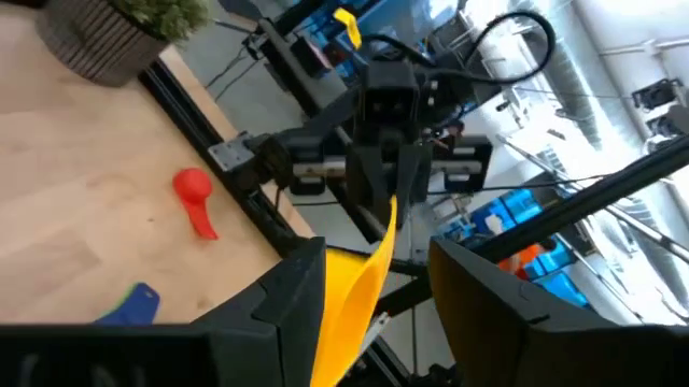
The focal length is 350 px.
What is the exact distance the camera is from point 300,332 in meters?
0.072

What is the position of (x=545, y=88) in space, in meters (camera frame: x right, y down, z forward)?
(2.257, -1.235, 3.941)

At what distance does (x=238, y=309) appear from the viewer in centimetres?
6.2

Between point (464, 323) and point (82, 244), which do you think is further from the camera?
point (82, 244)

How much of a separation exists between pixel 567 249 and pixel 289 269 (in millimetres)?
5112

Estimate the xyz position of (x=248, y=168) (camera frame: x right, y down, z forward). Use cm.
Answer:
(-18.2, -5.3, 64.0)

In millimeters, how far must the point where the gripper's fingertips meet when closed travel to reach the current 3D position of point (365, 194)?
175

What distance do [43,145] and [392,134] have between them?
1.294 feet

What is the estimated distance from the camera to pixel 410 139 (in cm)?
32.0

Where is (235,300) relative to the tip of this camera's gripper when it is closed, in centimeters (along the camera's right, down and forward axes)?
(-3.1, 0.1, -4.4)

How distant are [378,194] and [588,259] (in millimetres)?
5018

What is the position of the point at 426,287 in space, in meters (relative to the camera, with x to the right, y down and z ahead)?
(0.148, 0.169, 0.648)

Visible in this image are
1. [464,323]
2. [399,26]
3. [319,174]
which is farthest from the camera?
[399,26]

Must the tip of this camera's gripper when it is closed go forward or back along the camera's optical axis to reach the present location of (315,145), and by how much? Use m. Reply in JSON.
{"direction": "forward", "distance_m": 0.204}

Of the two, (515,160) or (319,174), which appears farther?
(515,160)

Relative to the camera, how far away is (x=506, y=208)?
182.99 inches

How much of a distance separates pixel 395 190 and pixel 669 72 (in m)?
3.916

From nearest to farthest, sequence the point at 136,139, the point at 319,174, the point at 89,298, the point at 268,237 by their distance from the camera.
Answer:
the point at 319,174, the point at 89,298, the point at 136,139, the point at 268,237

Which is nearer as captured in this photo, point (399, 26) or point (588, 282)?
point (399, 26)

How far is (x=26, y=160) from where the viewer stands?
1.204ft

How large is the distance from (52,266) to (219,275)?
8.22 inches

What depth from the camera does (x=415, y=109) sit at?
0.984ft

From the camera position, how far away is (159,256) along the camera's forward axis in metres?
0.445

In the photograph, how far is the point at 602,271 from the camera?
420.1cm

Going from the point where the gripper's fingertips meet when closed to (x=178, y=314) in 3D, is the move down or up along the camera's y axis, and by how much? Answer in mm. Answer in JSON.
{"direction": "down", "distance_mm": 124}

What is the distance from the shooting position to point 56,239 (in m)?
0.350

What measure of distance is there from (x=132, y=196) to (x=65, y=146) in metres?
0.092
